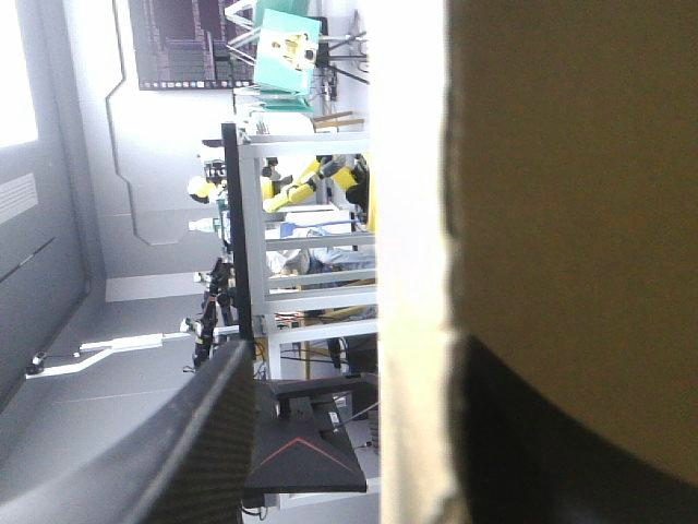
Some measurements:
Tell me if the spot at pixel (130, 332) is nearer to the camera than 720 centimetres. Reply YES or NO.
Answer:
YES
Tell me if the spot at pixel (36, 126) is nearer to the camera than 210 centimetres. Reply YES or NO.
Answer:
NO
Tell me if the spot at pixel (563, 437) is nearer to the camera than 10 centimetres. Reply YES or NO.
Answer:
YES
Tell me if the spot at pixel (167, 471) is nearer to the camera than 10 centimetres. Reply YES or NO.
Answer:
YES
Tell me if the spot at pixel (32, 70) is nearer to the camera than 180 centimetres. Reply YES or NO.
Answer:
NO
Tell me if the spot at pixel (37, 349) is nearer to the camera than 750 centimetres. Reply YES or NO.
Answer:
YES
